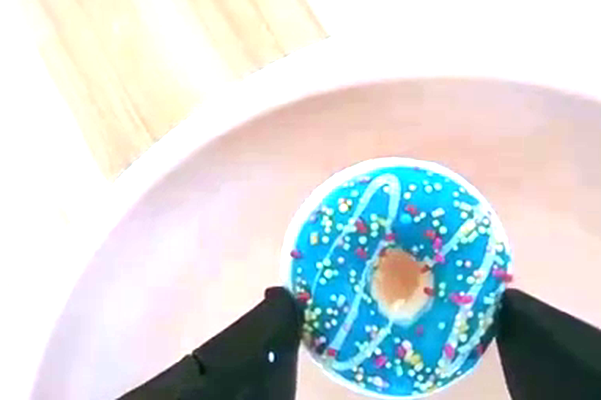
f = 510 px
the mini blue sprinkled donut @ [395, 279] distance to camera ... 4.0 inches
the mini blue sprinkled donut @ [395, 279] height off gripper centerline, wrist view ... Up: 0.4 inches
